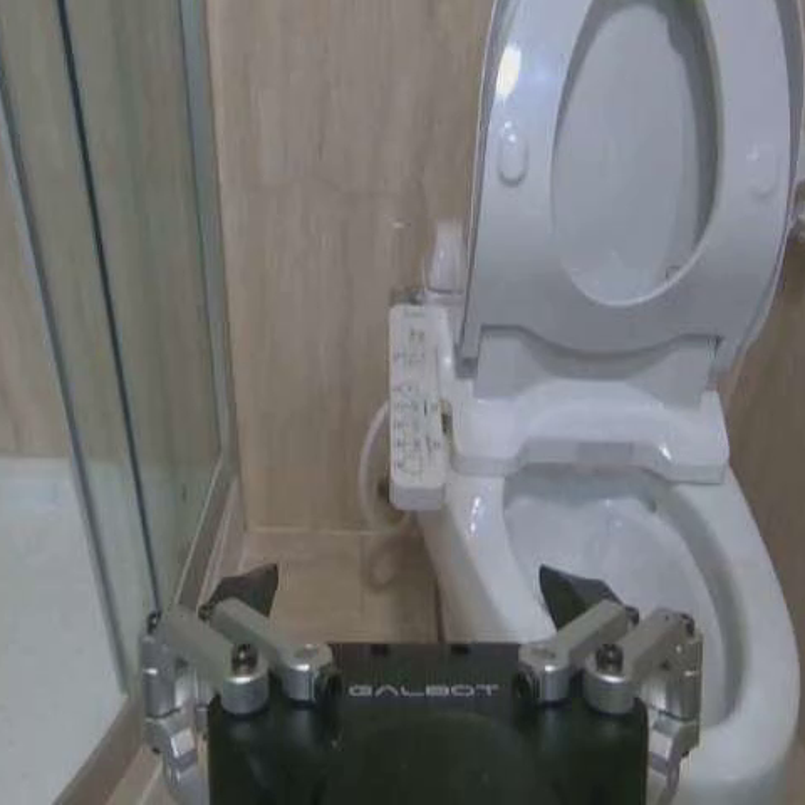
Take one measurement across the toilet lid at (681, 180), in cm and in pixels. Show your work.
Physical size ≈ 37.0 cm
Edges: (476, 175), (793, 183)
Size in the image = √((793 - 476)² + (183 - 175)²) = 317 px
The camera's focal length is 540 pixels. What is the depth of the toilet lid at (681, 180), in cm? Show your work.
Depth = focal length × physical size / size in the image = 540 × 37.0 / 317 = 63.0 cm
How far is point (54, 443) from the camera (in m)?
1.130
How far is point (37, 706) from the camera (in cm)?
85.8
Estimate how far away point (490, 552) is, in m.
0.592
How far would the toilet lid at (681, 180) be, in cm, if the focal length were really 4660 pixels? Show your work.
Depth = focal length × physical size / size in the image = 4660 × 37.0 / 317 = 543.9 cm
